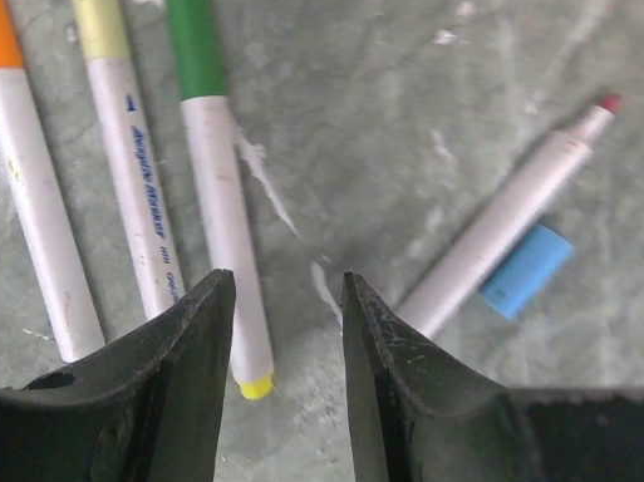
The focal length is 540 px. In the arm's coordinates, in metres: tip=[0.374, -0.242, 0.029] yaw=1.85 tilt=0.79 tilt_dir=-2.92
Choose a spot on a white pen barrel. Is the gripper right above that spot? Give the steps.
White pen barrel: pixel (5, 84)
Going straight down, the gripper lands at: (289, 267)
Error right in the picture ≈ -0.079 m
Error up in the picture ≈ 0.054 m
Picture right, in the arm's axes = (cos(yaw), sin(yaw)) = (cos(1.85), sin(1.85)) = (-0.276, 0.961)
Picture up, in the arm's axes = (-sin(yaw), cos(yaw)) = (-0.961, -0.276)
Move = error right × picture right + error up × picture up = -0.079 × (-0.276, 0.961) + 0.054 × (-0.961, -0.276) = (-0.030, -0.091) m
Target = tip + move = (0.374, -0.242) + (-0.030, -0.091) = (0.344, -0.333) m
Length of the move = √((-0.030)² + (-0.091)²) = 0.096 m
Lined up (within 0.02 m)? 0.096 ≥ 0.02, so no
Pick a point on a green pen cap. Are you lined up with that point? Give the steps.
Green pen cap: pixel (190, 18)
Going straight down, the gripper lands at: (289, 267)
Error right in the picture ≈ -0.028 m
Error up in the picture ≈ 0.073 m
Picture right, in the arm's axes = (cos(yaw), sin(yaw)) = (cos(1.85), sin(1.85)) = (-0.276, 0.961)
Picture up, in the arm's axes = (-sin(yaw), cos(yaw)) = (-0.961, -0.276)
Move = error right × picture right + error up × picture up = -0.028 × (-0.276, 0.961) + 0.073 × (-0.961, -0.276) = (-0.062, -0.047) m
Target = tip + move = (0.374, -0.242) + (-0.062, -0.047) = (0.312, -0.289) m
Length of the move = √((-0.062)² + (-0.047)²) = 0.078 m
Lined up (within 0.02 m)? 0.078 ≥ 0.02, so no
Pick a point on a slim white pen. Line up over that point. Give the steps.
Slim white pen: pixel (522, 197)
Going straight down, the gripper lands at: (289, 267)
Error right in the picture ≈ 0.072 m
Error up in the picture ≈ 0.023 m
Picture right, in the arm's axes = (cos(yaw), sin(yaw)) = (cos(1.85), sin(1.85)) = (-0.276, 0.961)
Picture up, in the arm's axes = (-sin(yaw), cos(yaw)) = (-0.961, -0.276)
Move = error right × picture right + error up × picture up = 0.072 × (-0.276, 0.961) + 0.023 × (-0.961, -0.276) = (-0.042, 0.063) m
Target = tip + move = (0.374, -0.242) + (-0.042, 0.063) = (0.332, -0.179) m
Length of the move = √((-0.042)² + 0.063²) = 0.076 m
Lined up to begin with (within 0.02 m)? 0.076 ≥ 0.02, so no
